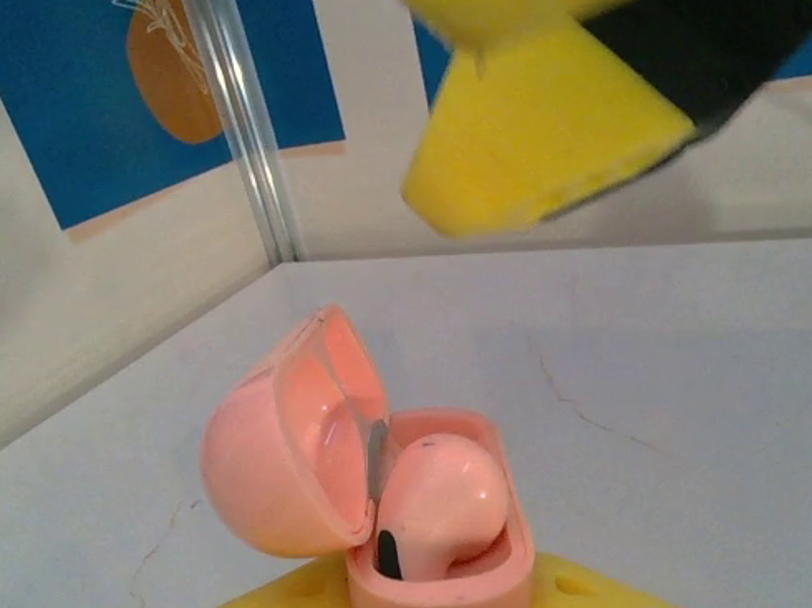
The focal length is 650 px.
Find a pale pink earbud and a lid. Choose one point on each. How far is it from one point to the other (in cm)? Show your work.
Pale pink earbud: at (443, 506), depth ≈ 7.0 cm
Lid: at (289, 464), depth ≈ 6.2 cm
Difference in the image plane ≈ 1.6 cm
Depth difference = 7.0 − 6.2 = 0.8 cm
Distance = √(difference in the image plane² + depth difference²) = √(1.6² + 0.8²) = 1.8 cm
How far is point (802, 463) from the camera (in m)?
0.32
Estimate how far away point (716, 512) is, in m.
0.30
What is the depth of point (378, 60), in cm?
69.8
